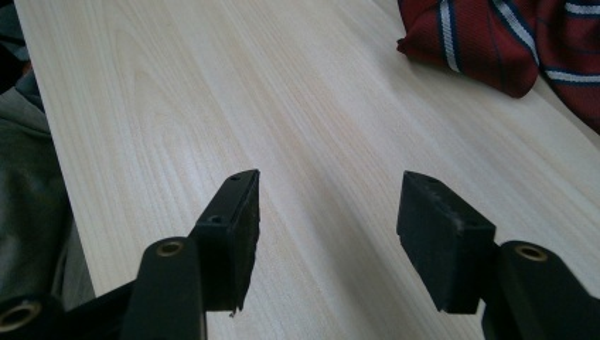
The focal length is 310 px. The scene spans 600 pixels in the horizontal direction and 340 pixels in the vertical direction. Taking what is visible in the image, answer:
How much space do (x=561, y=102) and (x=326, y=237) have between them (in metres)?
0.128

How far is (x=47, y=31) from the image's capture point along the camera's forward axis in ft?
0.741

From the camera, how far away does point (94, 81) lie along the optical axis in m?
0.203

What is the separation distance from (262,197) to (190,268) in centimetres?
9.7

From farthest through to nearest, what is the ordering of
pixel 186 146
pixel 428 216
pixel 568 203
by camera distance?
pixel 186 146 > pixel 568 203 > pixel 428 216

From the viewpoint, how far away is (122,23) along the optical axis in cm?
21.3

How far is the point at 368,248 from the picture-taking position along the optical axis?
142 millimetres

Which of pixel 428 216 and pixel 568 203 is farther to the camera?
pixel 568 203

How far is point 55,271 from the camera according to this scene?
23.4 centimetres

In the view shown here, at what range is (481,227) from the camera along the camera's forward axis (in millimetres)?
69

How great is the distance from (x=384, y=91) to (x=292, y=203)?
7.6cm

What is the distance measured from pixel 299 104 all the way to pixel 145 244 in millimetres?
112

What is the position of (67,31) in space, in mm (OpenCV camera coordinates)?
(-169, -101, 222)

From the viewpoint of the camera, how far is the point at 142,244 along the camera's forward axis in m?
0.163

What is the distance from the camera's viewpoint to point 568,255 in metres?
0.127

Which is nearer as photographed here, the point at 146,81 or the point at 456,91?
the point at 456,91

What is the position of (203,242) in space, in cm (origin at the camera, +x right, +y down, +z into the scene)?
(-2.2, 1.7, 7.2)

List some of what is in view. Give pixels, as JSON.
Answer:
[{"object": "striped red tie", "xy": [510, 43]}]
